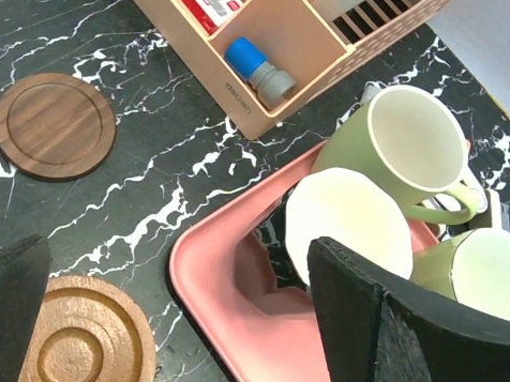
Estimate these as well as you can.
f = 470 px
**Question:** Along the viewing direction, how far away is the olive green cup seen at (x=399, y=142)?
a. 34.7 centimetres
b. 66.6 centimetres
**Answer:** a. 34.7 centimetres

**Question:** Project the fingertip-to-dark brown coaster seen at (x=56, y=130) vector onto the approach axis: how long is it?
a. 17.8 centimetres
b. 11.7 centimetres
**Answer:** a. 17.8 centimetres

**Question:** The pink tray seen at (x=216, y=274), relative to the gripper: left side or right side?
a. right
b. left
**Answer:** a. right

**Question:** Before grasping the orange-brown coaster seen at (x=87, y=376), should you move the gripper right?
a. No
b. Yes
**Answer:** a. No

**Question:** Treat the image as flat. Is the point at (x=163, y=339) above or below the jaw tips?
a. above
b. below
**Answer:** b. below

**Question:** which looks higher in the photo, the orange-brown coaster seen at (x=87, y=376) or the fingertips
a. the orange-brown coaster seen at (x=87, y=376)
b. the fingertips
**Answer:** b. the fingertips

